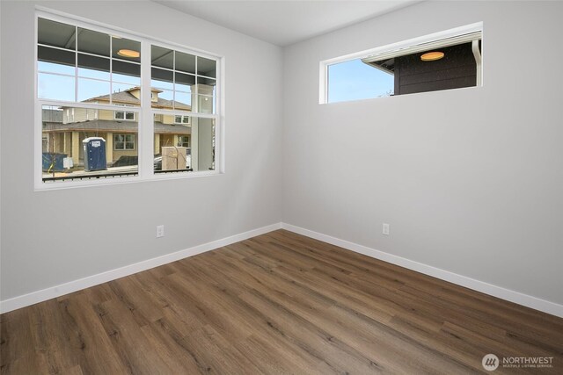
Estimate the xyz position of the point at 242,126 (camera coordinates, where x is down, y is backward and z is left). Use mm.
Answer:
(-837, -4145, 540)

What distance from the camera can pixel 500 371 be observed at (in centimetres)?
185

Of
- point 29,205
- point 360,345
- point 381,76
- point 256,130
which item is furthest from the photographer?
point 256,130

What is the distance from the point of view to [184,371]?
5.98 feet

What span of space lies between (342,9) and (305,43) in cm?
107

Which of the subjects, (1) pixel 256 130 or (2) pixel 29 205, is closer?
(2) pixel 29 205

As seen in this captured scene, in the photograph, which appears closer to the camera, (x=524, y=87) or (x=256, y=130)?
(x=524, y=87)

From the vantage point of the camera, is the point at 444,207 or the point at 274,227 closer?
the point at 444,207

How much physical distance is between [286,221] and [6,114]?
3.50 meters

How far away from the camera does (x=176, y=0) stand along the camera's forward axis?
10.1 feet

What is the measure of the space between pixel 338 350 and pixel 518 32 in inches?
116

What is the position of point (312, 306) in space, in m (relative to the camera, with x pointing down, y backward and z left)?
(1.02, -2.58, -0.27)

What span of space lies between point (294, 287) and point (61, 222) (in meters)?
2.19

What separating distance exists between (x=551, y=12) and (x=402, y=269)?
2.60 meters

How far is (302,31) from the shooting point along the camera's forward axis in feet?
12.8

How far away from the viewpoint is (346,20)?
3555 millimetres

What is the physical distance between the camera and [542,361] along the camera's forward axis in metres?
1.94

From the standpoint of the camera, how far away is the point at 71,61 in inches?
107

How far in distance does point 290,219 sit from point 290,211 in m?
0.14

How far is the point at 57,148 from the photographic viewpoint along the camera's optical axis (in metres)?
2.70

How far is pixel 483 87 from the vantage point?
2.73m

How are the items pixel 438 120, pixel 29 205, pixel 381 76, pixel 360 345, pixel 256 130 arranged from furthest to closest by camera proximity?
pixel 256 130
pixel 381 76
pixel 438 120
pixel 29 205
pixel 360 345

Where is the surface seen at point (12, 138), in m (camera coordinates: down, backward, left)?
(-0.39, -2.38, 2.13)
